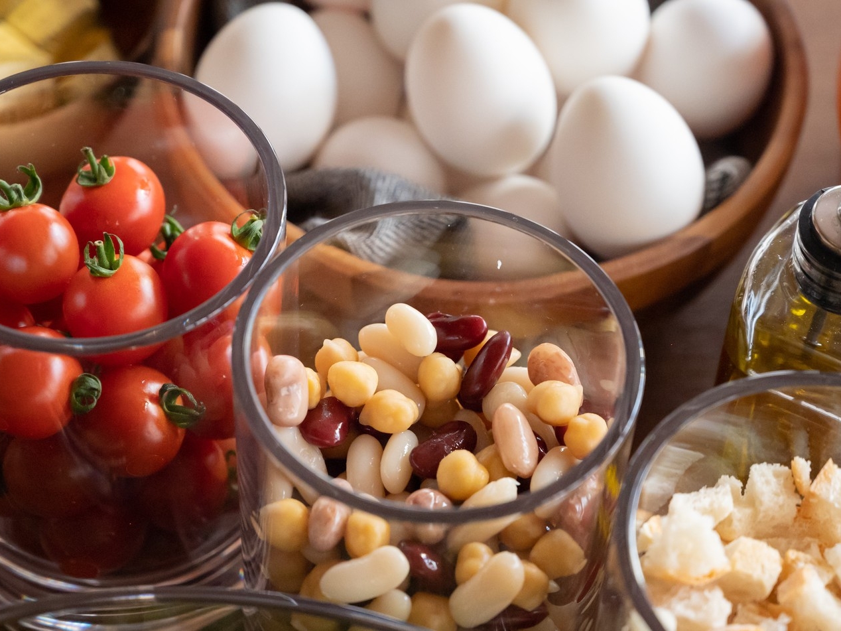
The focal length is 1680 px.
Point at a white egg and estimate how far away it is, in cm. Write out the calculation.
Pixel: (624, 166)
Edges: (604, 76), (642, 245)
Size in the image = sqrt((642 - 604)^2 + (245 - 76)^2) = 173 px
True size: about 4.9 cm
Distance from the camera = focal length * true size / size in the image = 1680 * 4.9 / 173 = 47.6 cm
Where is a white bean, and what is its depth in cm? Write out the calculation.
Pixel: (366, 575)
Edges: (321, 593), (406, 561)
Size in the image = sqrt((406 - 321)^2 + (593 - 561)^2) = 91 px
True size: about 1.9 cm
Distance from the camera = focal length * true size / size in the image = 1680 * 1.9 / 91 = 35.1 cm
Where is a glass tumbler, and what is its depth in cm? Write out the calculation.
Pixel: (14, 376)
Edges: (63, 66), (95, 587)
Size in the image = sqrt((95 - 63)^2 + (587 - 66)^2) = 522 px
True size: about 12.2 cm
Distance from the camera = focal length * true size / size in the image = 1680 * 12.2 / 522 = 39.3 cm
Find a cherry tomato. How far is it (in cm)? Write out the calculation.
Pixel: (22, 245)
Edges: (0, 180), (40, 301)
Size in the image = sqrt((40 - 0)^2 + (301 - 180)^2) = 127 px
True size: about 2.9 cm
Distance from the camera = focal length * true size / size in the image = 1680 * 2.9 / 127 = 38.4 cm
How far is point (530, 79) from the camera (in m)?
0.500
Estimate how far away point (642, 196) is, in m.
0.475
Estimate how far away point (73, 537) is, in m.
0.392
